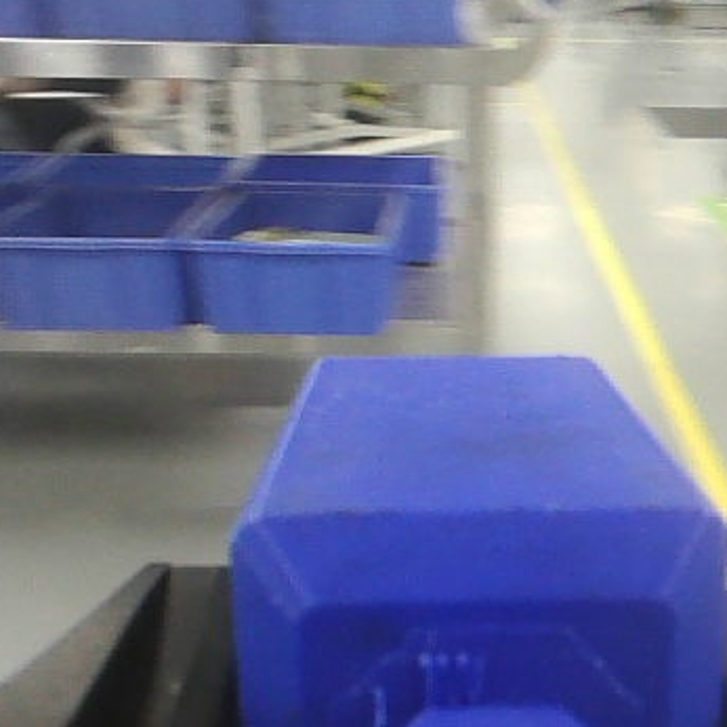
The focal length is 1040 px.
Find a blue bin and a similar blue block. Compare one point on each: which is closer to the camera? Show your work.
Blue bin: at (274, 284), depth ≈ 180.3 cm
Similar blue block: at (480, 564), depth ≈ 8.7 cm
Depths: 8.7 < 180.3
Closer to the camera: similar blue block
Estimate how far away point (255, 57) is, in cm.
172.3
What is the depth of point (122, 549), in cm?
194.9
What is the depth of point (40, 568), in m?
1.902
